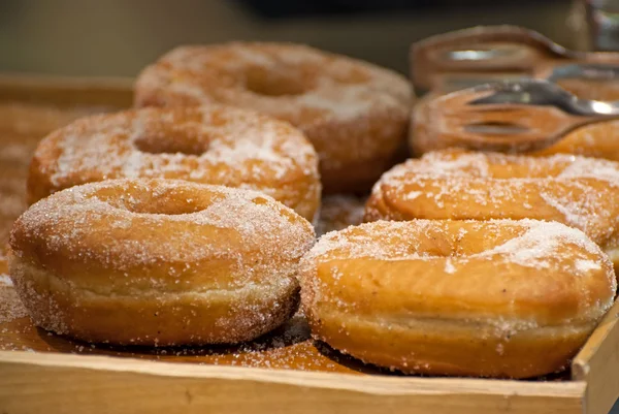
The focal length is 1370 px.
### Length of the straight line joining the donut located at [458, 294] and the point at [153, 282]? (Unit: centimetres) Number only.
9.5

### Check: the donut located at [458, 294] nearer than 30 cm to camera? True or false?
false

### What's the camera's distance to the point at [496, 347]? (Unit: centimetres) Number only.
40.5

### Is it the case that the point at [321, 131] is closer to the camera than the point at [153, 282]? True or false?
false

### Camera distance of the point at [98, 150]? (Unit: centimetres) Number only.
53.4

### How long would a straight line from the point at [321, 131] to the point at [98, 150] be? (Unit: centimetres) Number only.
10.8

